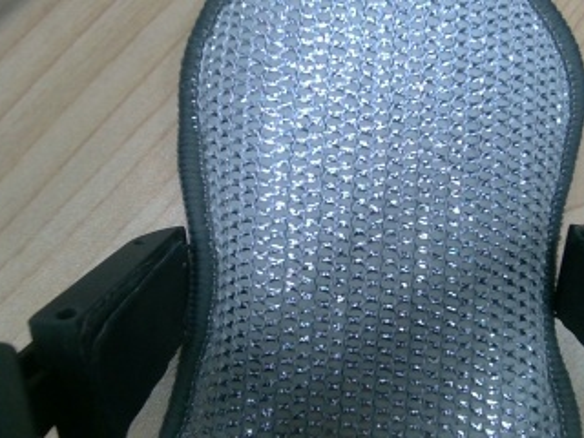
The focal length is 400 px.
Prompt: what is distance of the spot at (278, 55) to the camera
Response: 3.3 inches

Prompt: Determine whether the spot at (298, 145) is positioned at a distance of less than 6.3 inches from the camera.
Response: Yes

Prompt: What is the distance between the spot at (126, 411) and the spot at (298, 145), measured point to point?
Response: 2.2 inches

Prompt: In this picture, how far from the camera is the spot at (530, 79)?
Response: 3.2 inches

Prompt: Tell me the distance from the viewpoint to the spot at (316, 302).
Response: 3.2 inches

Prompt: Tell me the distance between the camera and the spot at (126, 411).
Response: 2.6 inches

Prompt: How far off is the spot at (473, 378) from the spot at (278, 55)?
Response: 3.1 inches

